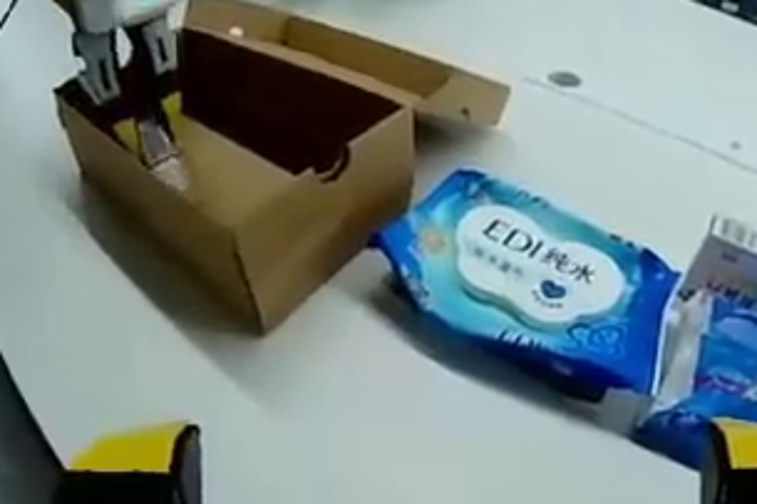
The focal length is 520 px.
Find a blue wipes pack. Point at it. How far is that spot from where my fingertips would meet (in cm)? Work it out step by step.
Where the fingertips would meet: at (492, 415), depth ≈ 12.8 cm
Blue wipes pack: at (510, 271), depth ≈ 30.8 cm
Forward = object depth - fingertip depth = 30.8 - 12.8 = 18.0 cm
Right of the fingertips ≈ 2.5 cm
Down from the fingertips ≈ -1.4 cm
Total distance = sqrt(forward^2 + right^2 + down^2) = sqrt(18.0^2 + 2.5^2 + (-1.4)^2) = 18.2 cm
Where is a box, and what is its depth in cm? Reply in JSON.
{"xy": [294, 125], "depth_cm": 41.6}
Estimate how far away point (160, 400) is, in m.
0.257
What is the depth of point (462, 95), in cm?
38.3
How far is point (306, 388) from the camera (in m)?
0.276
